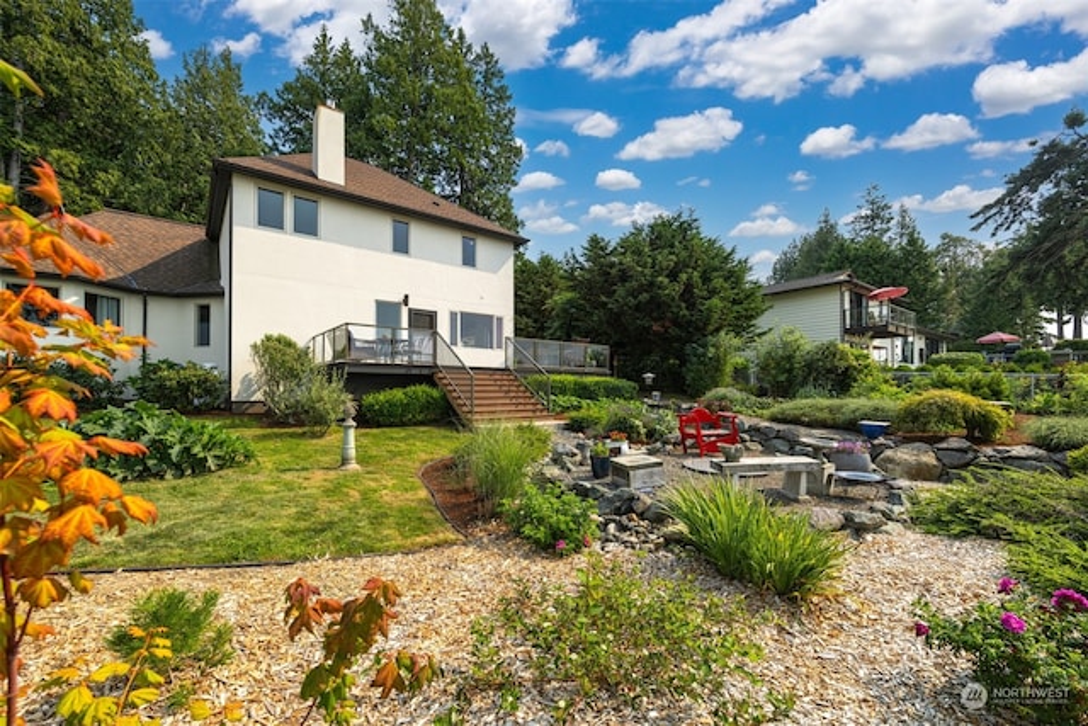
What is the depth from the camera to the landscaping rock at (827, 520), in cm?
485.2
